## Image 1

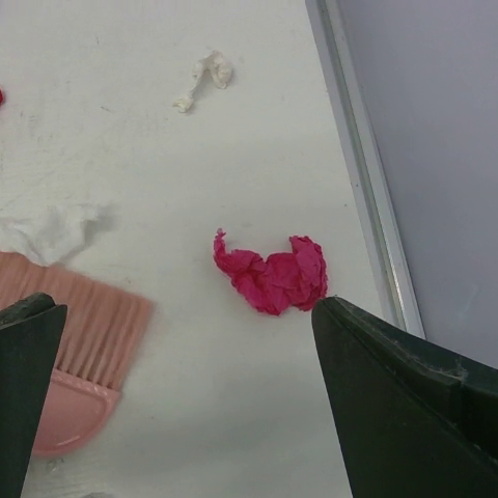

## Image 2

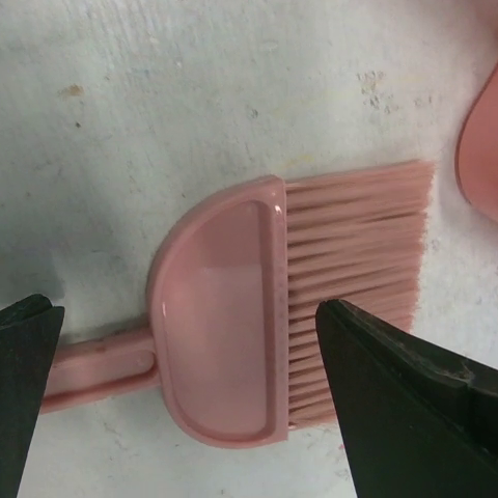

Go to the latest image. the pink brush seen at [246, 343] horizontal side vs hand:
right
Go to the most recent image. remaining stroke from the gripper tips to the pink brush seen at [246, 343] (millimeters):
8
